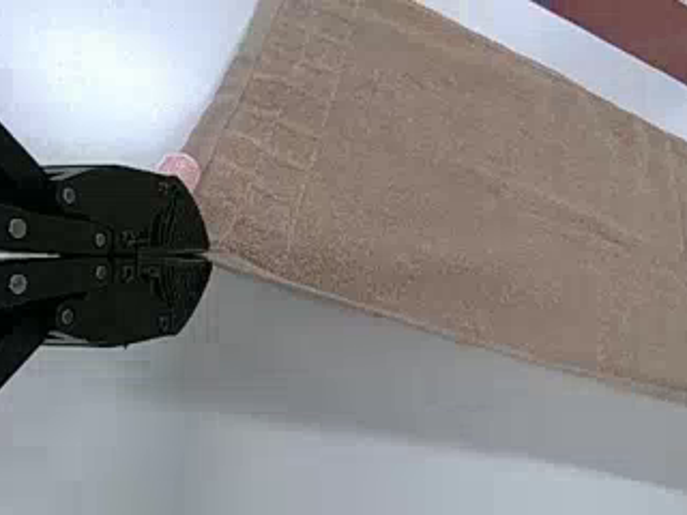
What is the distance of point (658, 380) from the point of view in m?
0.330

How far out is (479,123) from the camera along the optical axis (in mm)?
368

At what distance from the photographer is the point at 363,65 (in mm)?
350

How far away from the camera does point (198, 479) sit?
217 mm

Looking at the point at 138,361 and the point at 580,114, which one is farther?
the point at 580,114

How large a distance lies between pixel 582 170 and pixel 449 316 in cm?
19.9

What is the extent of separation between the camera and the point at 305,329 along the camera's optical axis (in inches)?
10.33

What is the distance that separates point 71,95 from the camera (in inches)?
10.60

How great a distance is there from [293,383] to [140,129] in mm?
171

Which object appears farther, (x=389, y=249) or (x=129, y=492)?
(x=389, y=249)

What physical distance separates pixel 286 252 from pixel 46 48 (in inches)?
7.23

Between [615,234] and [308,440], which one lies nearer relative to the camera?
[308,440]

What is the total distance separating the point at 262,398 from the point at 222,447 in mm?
30

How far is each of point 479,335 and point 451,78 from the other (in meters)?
0.213

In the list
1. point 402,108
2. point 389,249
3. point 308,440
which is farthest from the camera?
point 402,108

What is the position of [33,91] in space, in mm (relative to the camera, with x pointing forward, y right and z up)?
(263, -171, 92)

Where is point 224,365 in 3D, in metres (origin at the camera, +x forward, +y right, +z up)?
(0.240, -0.060, -0.055)

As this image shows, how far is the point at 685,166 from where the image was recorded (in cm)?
43.7

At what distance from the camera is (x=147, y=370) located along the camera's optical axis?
229 millimetres

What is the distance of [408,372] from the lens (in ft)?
0.894

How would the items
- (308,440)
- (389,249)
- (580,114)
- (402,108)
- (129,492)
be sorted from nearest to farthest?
(129,492) → (308,440) → (389,249) → (402,108) → (580,114)

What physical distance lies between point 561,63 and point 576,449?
36.5cm

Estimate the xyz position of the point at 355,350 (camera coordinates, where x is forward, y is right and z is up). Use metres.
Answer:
(0.268, 0.007, -0.054)
